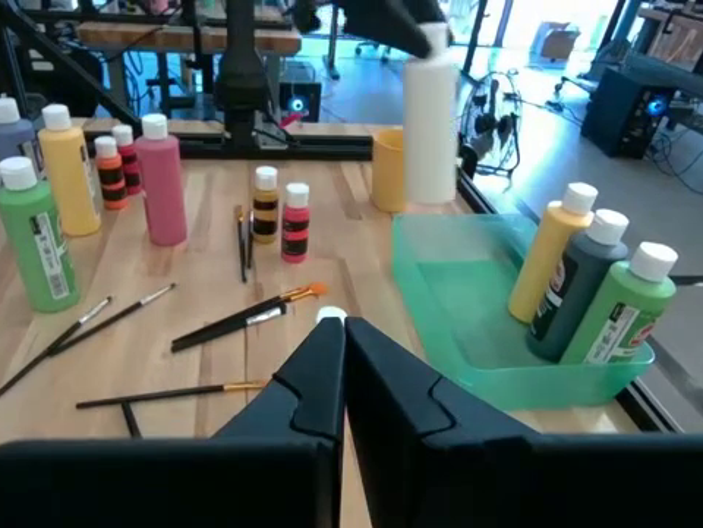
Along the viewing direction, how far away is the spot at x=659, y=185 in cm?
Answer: Close to 304.2 centimeters.
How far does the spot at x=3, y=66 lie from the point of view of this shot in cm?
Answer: I'd say 64.8 centimeters.
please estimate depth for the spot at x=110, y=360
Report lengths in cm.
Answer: Depth: 43.7 centimeters.
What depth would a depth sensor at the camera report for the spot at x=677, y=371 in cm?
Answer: I'd say 175.3 centimeters.
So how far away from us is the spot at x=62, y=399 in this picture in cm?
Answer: Looks like 39.4 centimeters.
